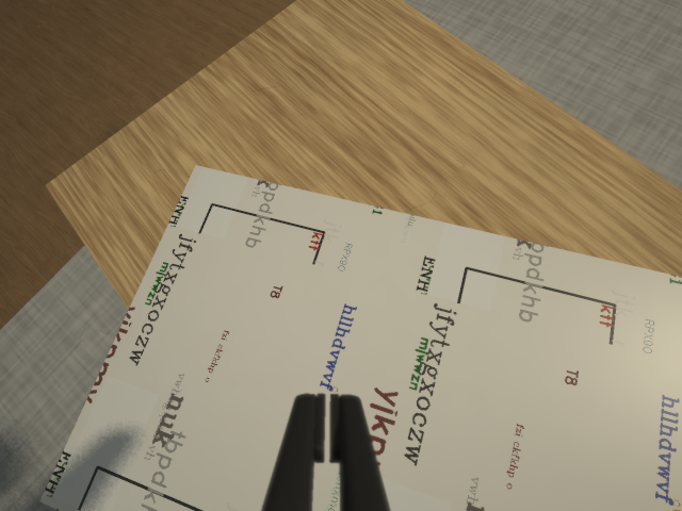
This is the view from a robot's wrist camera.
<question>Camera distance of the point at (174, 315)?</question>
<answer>approximately 0.243 m</answer>
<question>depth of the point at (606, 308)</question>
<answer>approximately 0.226 m</answer>
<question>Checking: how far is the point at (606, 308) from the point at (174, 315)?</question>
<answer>approximately 0.238 m</answer>
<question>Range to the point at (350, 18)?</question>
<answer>approximately 0.310 m</answer>
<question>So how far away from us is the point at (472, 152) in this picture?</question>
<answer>approximately 0.264 m</answer>
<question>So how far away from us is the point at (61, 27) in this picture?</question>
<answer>approximately 1.618 m</answer>
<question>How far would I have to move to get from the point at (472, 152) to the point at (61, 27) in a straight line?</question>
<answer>approximately 1.996 m</answer>
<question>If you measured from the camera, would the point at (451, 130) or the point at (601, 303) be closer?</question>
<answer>the point at (601, 303)</answer>
